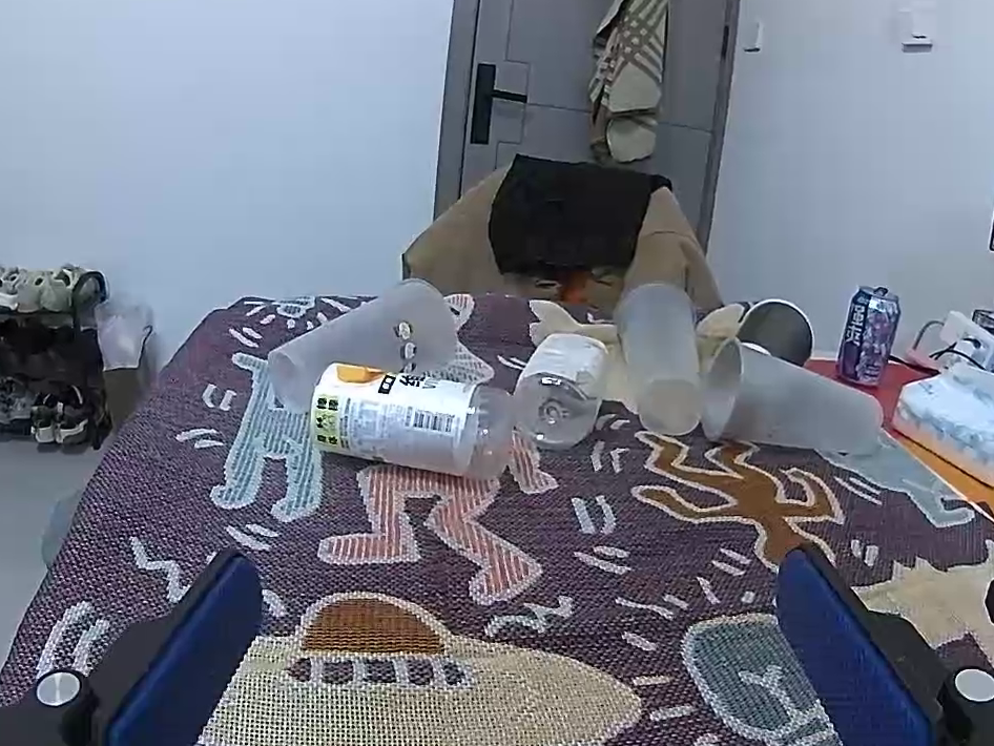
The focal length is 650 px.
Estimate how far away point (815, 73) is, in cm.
144.0
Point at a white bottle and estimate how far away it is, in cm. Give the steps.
Pixel: (559, 388)
Edge pixels: (517, 383), (601, 398)
Size in pixels = sqrt((601 - 517)^2 + (398 - 383)^2) = 85 px
True size ≈ 6.4 cm
Depth = focal length * true size / size in pixels = 650 * 6.4 / 85 = 48.9 cm
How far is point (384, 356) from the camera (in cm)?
52.3
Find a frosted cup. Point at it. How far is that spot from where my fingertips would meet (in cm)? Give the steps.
Where the fingertips would meet: pixel (514, 540), depth ≈ 13.1 cm
Frosted cup: pixel (401, 331), depth ≈ 53.3 cm
Ahead = object depth - fingertip depth = 53.3 - 13.1 = 40.2 cm
Right of the fingertips ≈ -9.5 cm
Down from the fingertips ≈ -6.9 cm
Total distance = sqrt(ahead^2 + right^2 + down^2) = sqrt(40.2^2 + (-9.5)^2 + (-6.9)^2) = 41.9 cm
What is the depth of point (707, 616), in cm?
32.4
